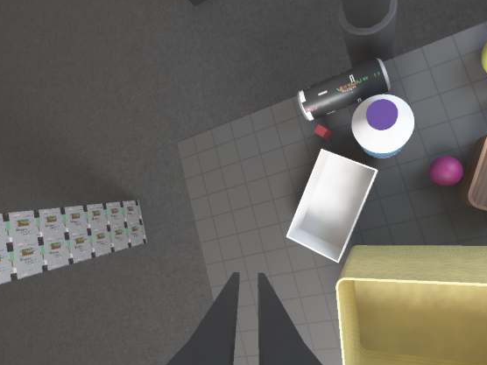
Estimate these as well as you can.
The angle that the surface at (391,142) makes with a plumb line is 28 deg.
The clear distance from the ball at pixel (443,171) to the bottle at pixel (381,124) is 4.4 cm.
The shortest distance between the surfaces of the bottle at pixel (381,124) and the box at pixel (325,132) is 4.1 cm.
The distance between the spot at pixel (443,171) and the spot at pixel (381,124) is 18.0 cm.
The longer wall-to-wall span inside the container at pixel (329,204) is 13.8 cm.
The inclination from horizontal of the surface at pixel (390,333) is 0 deg.
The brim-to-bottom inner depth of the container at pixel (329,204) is 7.2 cm.
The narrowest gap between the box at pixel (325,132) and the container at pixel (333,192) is 1.9 cm.
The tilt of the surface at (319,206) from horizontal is 0 deg.
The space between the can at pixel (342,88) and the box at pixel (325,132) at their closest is 1.7 cm.
